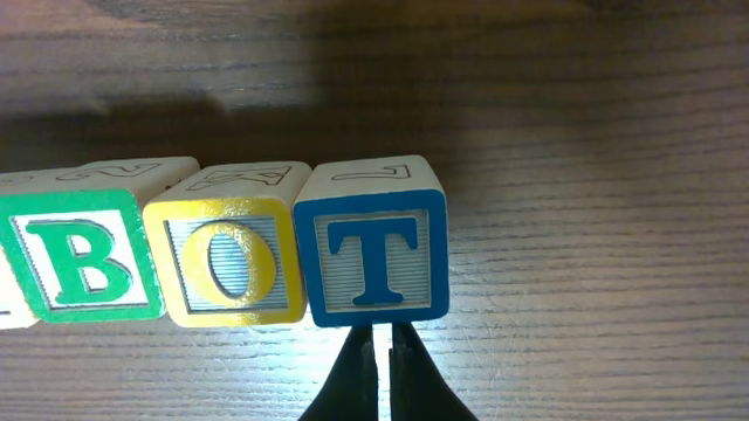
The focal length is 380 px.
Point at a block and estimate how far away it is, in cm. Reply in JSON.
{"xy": [370, 206], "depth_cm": 7.3}
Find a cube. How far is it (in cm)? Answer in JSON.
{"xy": [71, 222], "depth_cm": 7.5}
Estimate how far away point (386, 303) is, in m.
0.080
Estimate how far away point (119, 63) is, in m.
0.094
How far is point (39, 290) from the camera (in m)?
0.080
